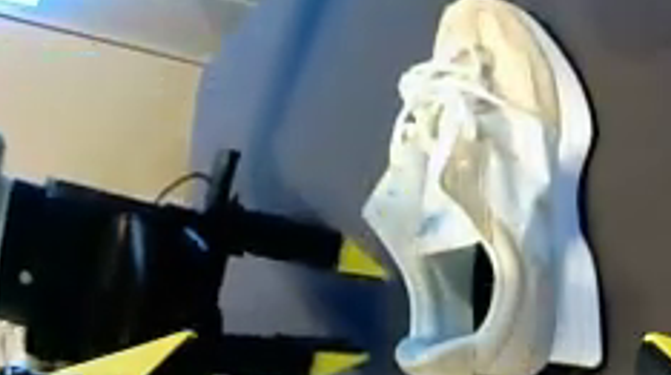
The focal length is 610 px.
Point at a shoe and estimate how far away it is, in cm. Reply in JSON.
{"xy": [474, 201], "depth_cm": 33.8}
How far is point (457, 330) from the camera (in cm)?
37.7
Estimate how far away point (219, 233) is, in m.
0.26
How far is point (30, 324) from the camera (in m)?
0.19
